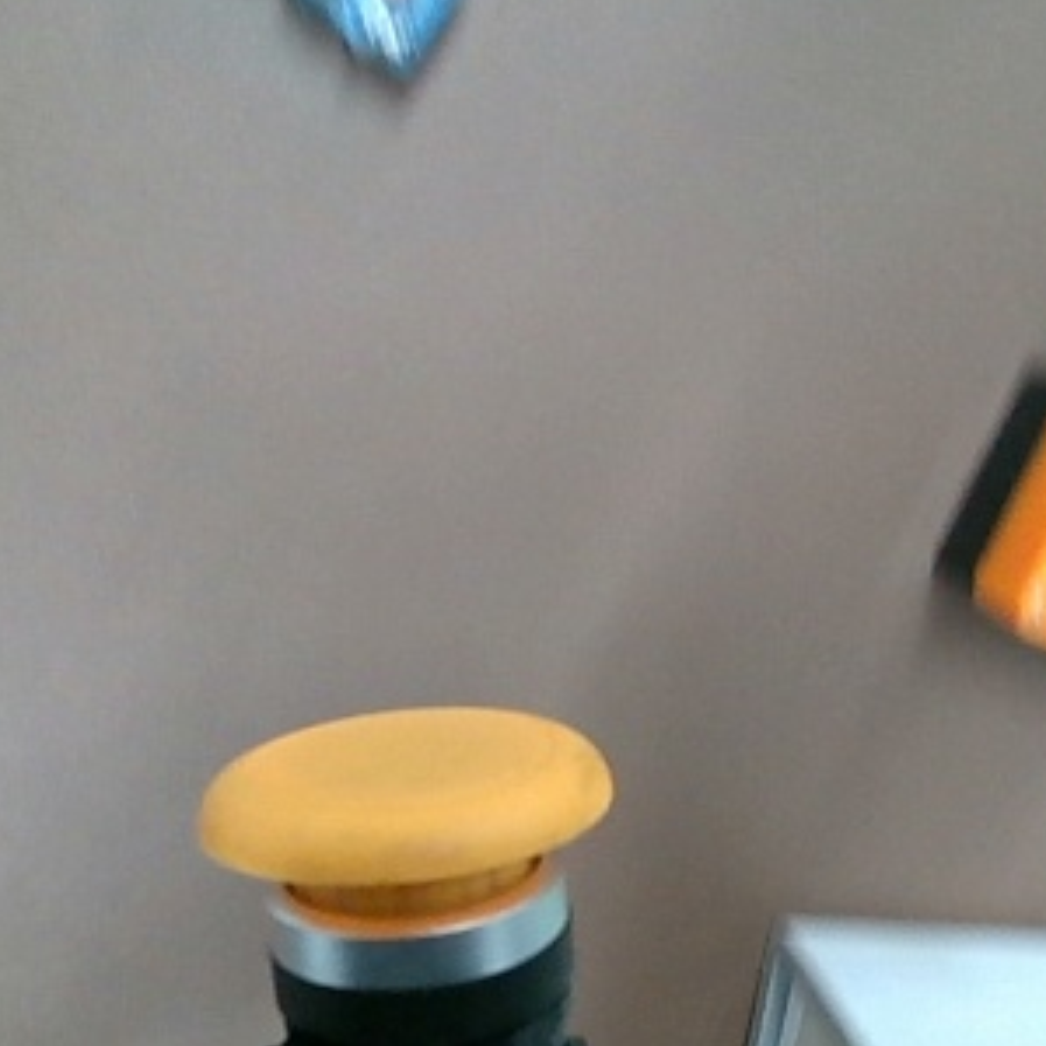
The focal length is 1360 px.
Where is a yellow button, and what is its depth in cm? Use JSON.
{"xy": [435, 795], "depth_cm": 13.3}
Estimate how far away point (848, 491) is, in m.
0.444
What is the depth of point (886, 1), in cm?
39.1
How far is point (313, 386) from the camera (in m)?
0.407
